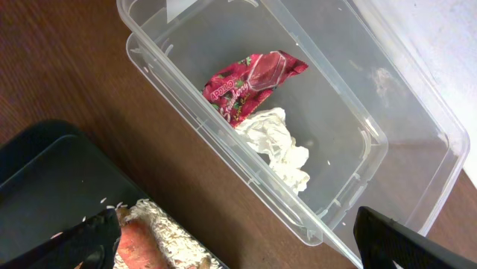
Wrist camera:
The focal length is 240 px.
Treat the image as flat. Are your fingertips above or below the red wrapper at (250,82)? The fingertips appear below the red wrapper at (250,82) in the image.
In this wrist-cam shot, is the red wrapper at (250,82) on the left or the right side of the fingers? Right, no doubt.
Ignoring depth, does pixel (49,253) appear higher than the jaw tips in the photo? No.
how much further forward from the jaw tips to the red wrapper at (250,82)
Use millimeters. 205 millimeters forward.
